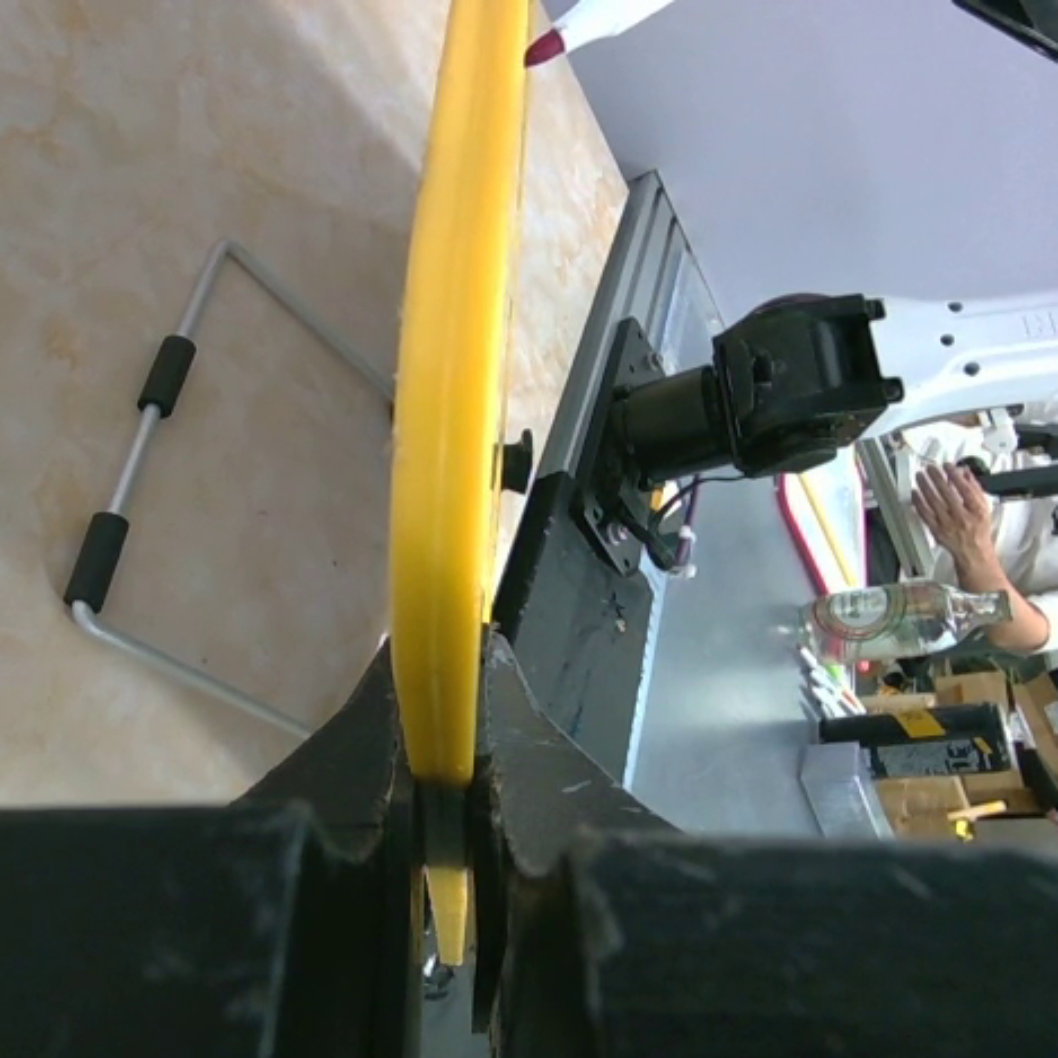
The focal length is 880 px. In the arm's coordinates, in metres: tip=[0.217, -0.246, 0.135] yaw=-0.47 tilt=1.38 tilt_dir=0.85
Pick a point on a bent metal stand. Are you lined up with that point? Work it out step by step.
Bent metal stand: pixel (100, 553)
Spot straight below the gripper: (55, 732)
Error right in the image ≈ 0.000 m
Error up in the image ≈ 0.047 m
Image right, in the arm's axes = (cos(yaw), sin(yaw)) = (cos(-0.47), sin(-0.47)) = (0.892, -0.453)
Image up, in the arm's axes = (-sin(yaw), cos(yaw)) = (0.453, 0.892)
Move = error right × image right + error up × image up = 0.000 × (0.892, -0.453) + 0.047 × (0.453, 0.892) = (0.021, 0.042) m
New position = tip + move = (0.217, -0.246) + (0.021, 0.042) = (0.238, -0.204) m
Distance to move = √(0.021² + 0.042²) = 0.047 m
Lined up (within 0.02 m)? 0.047 ≥ 0.02, so no
